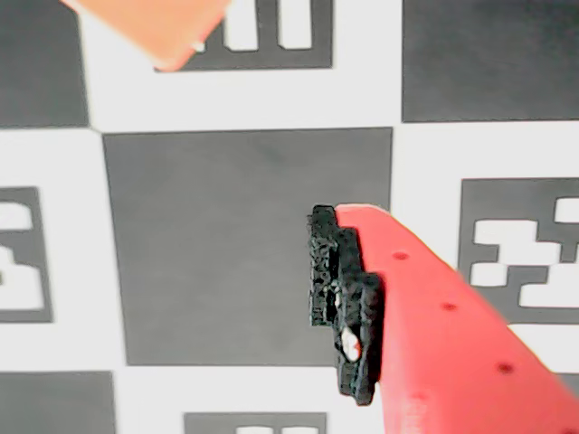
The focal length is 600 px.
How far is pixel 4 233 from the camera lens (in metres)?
0.114
